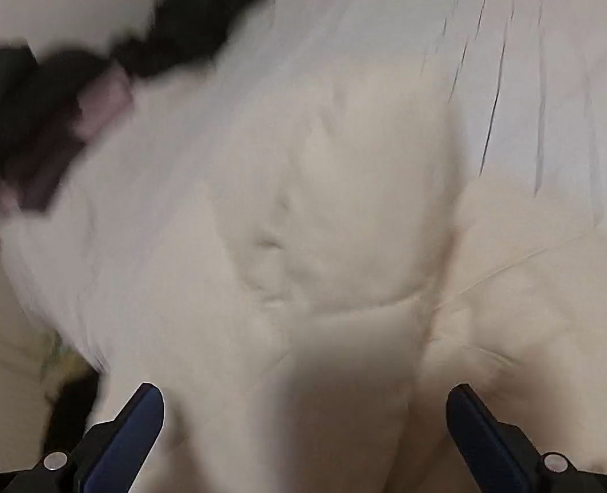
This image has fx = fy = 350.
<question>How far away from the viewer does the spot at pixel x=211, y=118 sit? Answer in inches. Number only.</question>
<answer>23</answer>
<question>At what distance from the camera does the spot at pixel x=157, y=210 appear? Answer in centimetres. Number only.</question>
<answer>46</answer>
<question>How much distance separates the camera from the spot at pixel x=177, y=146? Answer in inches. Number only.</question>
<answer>22</answer>
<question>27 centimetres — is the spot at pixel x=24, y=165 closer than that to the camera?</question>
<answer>No</answer>
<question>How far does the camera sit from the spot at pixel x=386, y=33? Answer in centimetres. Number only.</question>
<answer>49</answer>
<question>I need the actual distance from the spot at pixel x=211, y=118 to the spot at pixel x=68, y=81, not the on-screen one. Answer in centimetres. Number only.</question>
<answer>29</answer>
